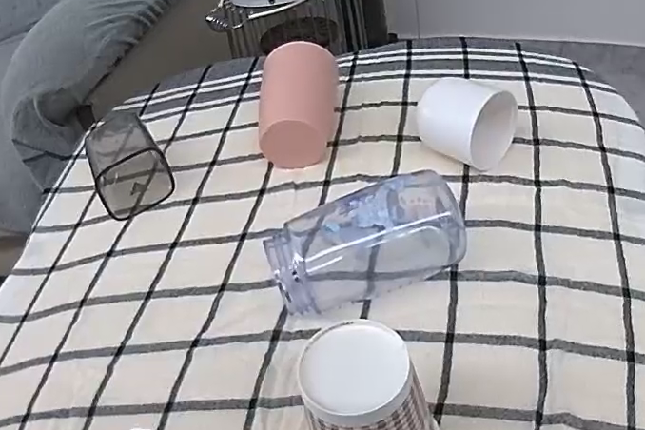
1. With the camera looking straight north, which compass direction, west or east, leads from the white cup at <468, 121> toward the pink cup at <294, 105>? Return JSON.
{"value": "west"}
2. Which one, the smoked square cup at <127, 168> or the patterned paper cup at <373, 428>, is not the rightmost of the two? Return JSON.
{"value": "the smoked square cup"}
3. Treating the picture as a map oriented with south at the top, which is further south: the patterned paper cup at <373, 428> or the smoked square cup at <127, 168>? Return JSON.
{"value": "the smoked square cup"}
4. Which of the patterned paper cup at <373, 428> or the pink cup at <294, 105> would a wiper moving downward from the image's top border reach sooner? Return JSON.
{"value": "the pink cup"}
5. Which side of the white cup at <468, 121> is the inner side, facing the smoked square cup at <127, 168>, in the image, right or left? Return JSON.
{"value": "left"}
